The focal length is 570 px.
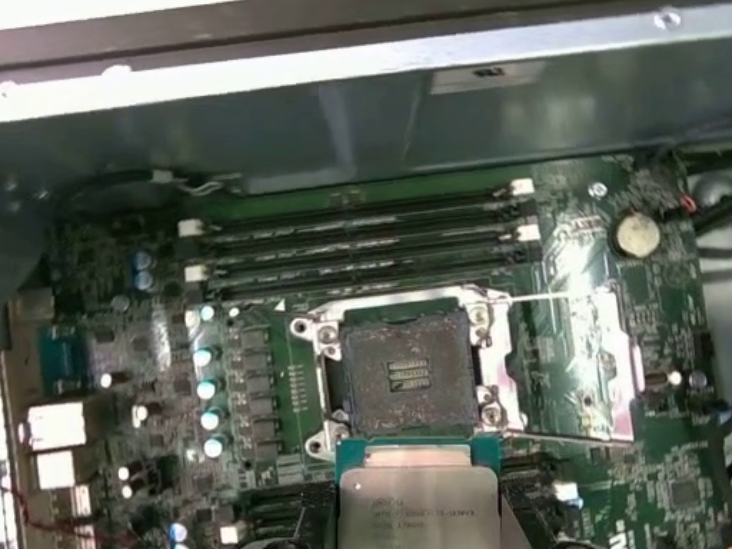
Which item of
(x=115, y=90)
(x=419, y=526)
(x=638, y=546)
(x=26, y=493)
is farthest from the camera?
(x=638, y=546)

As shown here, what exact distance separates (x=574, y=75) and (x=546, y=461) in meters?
0.169

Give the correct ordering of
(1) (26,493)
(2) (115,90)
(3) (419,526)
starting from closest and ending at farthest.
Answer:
1. (2) (115,90)
2. (3) (419,526)
3. (1) (26,493)

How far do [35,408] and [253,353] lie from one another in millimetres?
90

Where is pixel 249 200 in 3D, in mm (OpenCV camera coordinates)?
(-54, -34, 265)

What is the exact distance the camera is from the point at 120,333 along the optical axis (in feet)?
0.870

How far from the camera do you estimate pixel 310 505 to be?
5.45 inches

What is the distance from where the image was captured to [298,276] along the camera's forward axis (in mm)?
264

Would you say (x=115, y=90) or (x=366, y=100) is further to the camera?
(x=366, y=100)

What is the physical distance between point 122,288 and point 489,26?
21.2 cm

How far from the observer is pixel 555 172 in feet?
0.871

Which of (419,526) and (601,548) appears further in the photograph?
(601,548)

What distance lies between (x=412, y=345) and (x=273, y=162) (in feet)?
0.332

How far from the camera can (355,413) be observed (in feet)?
0.843

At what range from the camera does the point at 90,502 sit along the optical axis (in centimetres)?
24.8

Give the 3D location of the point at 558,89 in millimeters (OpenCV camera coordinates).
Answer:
(59, -57, 172)

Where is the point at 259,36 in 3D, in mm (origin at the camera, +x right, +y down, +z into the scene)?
(-22, -48, 116)

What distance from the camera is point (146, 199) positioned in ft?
0.826

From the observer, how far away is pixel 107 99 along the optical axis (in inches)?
4.61

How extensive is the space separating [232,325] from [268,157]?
0.284 ft

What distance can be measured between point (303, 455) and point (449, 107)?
0.168 meters

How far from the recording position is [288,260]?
0.863 feet
